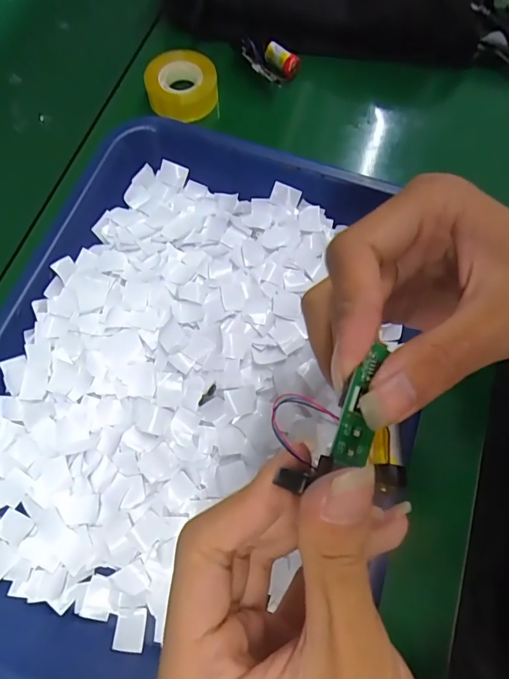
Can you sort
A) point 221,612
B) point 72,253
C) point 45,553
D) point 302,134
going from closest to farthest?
point 221,612 < point 45,553 < point 72,253 < point 302,134

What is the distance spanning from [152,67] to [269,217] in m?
0.162

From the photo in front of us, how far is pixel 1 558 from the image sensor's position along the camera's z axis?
233 millimetres

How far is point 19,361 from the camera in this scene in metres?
0.251

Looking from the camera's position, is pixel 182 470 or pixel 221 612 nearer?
pixel 221 612

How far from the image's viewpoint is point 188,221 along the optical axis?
0.962 feet

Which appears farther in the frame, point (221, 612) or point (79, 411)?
point (79, 411)

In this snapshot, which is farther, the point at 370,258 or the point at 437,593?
the point at 437,593

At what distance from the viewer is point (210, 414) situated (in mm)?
247

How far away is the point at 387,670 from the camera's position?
0.112m

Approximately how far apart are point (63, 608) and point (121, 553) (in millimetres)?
40

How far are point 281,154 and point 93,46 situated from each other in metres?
0.246

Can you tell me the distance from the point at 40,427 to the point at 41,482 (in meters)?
0.032

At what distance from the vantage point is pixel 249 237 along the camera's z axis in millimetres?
292

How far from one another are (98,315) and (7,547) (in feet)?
0.458

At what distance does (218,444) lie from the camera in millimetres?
246

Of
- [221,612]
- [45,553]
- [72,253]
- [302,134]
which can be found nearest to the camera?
[221,612]

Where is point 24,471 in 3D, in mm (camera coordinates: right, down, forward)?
(-134, 77, 246)

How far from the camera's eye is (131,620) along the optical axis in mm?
226

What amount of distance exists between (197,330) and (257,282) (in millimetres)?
52

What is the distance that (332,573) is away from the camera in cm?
11.3

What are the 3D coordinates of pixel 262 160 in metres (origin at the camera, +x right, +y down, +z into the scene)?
(0.006, -0.127, 0.298)

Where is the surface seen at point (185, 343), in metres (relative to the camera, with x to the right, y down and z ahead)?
(-0.040, 0.002, 0.249)
